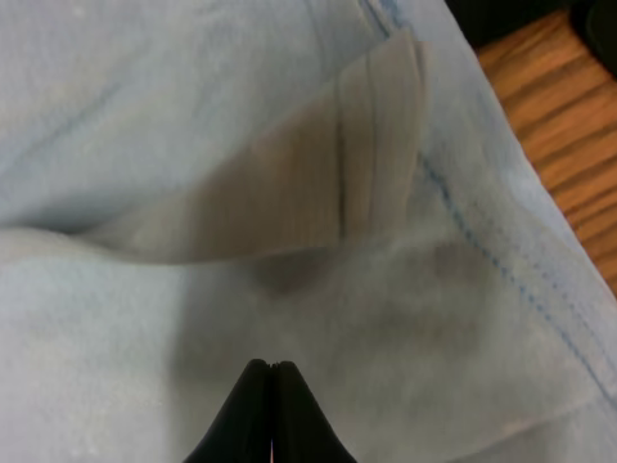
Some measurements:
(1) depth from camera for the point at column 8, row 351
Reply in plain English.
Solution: By my estimate, the point at column 8, row 351 is 0.126 m from the camera.
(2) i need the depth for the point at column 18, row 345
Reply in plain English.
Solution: From the lens, the point at column 18, row 345 is about 0.126 m away.
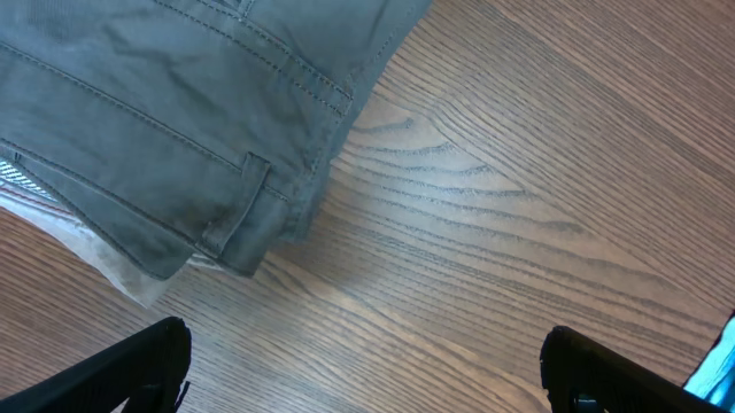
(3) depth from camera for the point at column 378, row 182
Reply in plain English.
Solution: By my estimate, the point at column 378, row 182 is 0.246 m from the camera.
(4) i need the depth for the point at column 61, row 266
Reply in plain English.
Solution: From the lens, the point at column 61, row 266 is about 0.230 m away.
